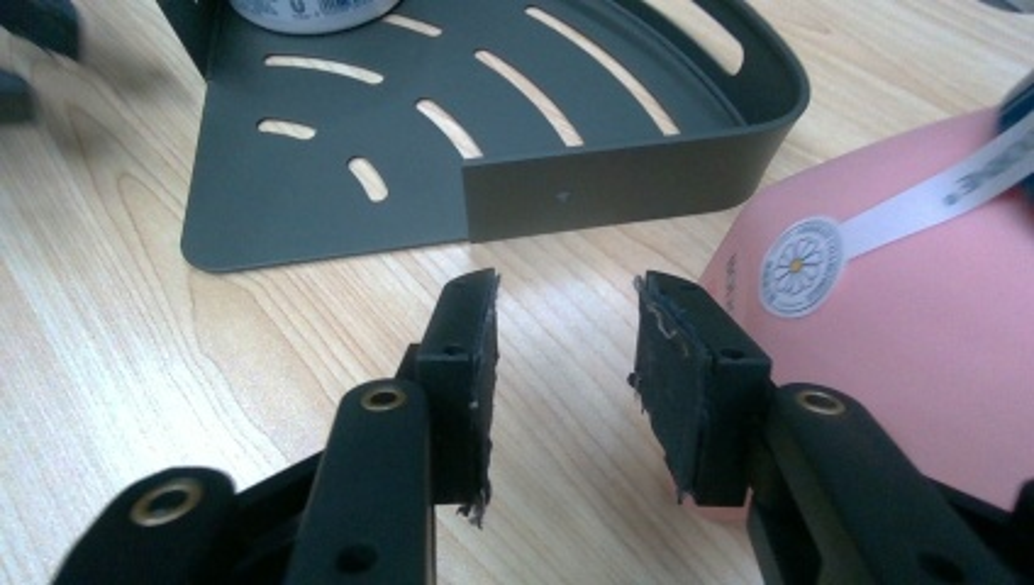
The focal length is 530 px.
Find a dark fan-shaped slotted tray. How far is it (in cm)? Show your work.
Position in the image: (281, 208)
Edge pixels: (201, 135), (784, 135)
Size in the image = 784 − 201 = 583 px
Physical size ≈ 21.7 cm
Distance from the camera = focal length × physical size ÷ size in the image = 530 × 21.7 ÷ 583 = 19.7 cm
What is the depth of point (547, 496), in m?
0.149
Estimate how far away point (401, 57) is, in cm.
23.5
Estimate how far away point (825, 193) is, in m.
0.091
